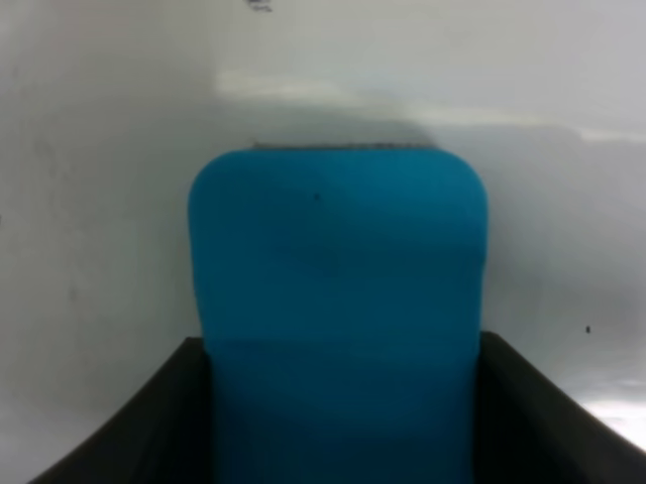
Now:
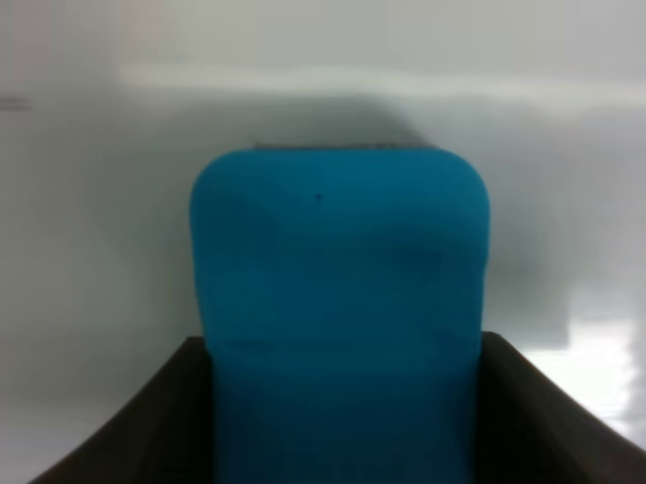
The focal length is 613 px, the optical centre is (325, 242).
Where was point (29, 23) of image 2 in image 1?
out of view
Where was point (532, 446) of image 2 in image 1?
on the gripper
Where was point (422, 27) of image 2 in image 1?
out of view
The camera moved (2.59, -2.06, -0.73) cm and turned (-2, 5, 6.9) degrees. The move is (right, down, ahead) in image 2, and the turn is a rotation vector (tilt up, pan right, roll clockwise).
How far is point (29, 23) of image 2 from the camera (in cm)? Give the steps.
Same point in image 1: out of view, so can't triangulate
Depth by eye ≈ 13.2 cm
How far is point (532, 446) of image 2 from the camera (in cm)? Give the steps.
Same point in image 1: it moves with the camera, so can't triangulate
Depth by eye ≈ 11.2 cm
